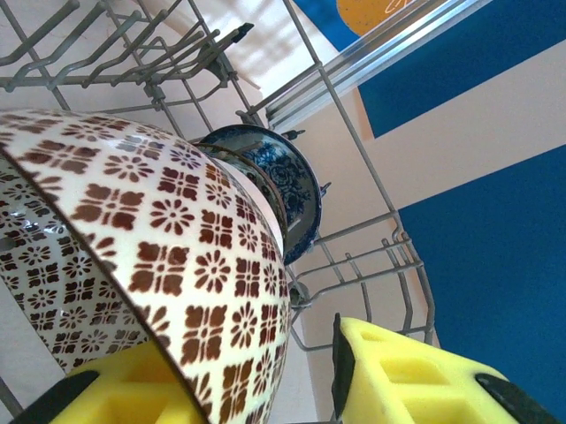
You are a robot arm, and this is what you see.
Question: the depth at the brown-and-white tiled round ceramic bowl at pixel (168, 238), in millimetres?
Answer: 56 mm or so.

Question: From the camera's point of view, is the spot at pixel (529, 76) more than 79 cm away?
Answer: No

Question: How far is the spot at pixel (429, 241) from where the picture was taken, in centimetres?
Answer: Close to 40.6 cm.

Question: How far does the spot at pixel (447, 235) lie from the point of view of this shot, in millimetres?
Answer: About 395 mm.

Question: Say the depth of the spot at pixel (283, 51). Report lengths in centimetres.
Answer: It's about 49.8 cm away.

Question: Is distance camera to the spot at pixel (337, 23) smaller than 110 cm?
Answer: Yes

